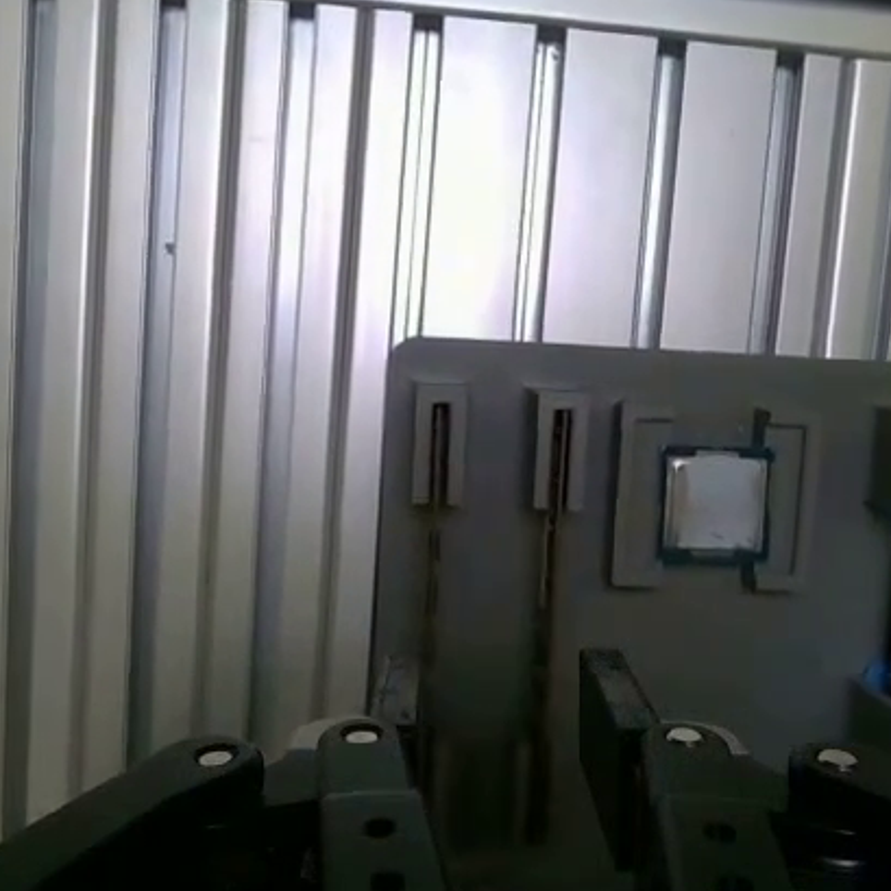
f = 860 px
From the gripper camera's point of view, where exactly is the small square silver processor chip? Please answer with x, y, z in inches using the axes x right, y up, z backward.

[3.3, -0.6, -10.5]

